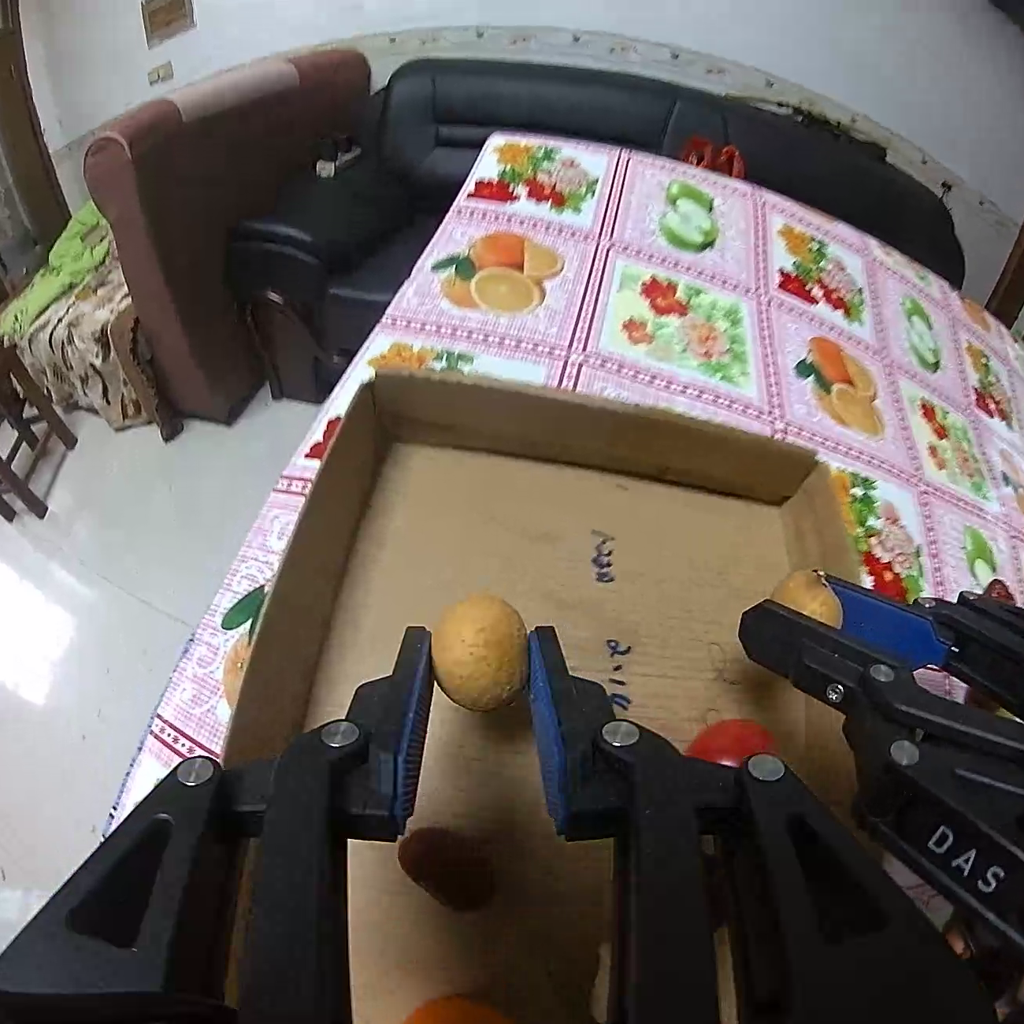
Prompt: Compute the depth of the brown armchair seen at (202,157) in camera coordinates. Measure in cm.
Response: about 72.6 centimeters

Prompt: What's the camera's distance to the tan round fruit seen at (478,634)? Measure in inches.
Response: about 4.3 inches

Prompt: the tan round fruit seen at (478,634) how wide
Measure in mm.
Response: about 22 millimeters

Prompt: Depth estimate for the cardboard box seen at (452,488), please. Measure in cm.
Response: about 20.2 centimeters

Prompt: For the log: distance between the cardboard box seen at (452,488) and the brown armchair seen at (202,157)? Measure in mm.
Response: about 1121 millimeters

